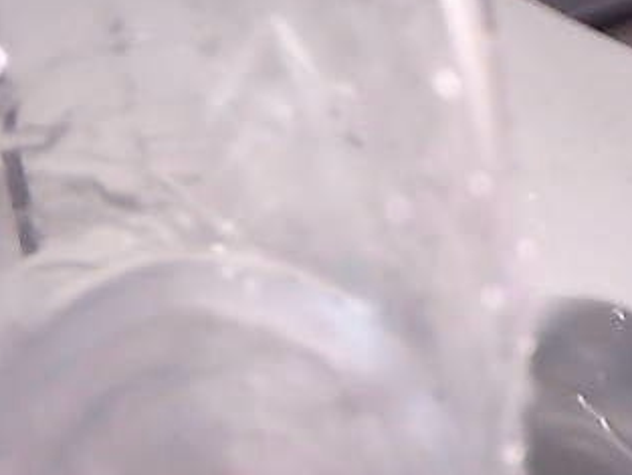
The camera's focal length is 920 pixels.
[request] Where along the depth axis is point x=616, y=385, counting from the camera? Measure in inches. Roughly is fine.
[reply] 10 in
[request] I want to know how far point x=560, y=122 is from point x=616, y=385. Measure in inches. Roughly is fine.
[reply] 5 in
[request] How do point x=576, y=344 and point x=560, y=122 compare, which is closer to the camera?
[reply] Point x=576, y=344
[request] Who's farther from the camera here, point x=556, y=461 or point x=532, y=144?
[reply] Point x=532, y=144
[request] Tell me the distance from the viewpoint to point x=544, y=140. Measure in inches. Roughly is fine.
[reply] 14 in
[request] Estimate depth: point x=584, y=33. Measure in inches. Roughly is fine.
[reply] 16 in
